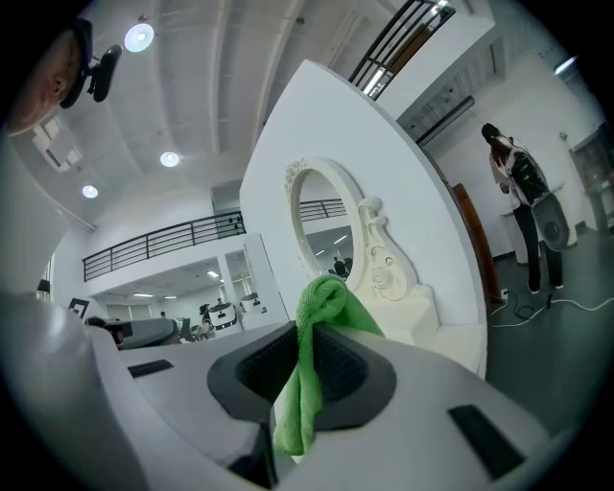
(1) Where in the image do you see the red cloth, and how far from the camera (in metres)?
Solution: Red cloth not found.
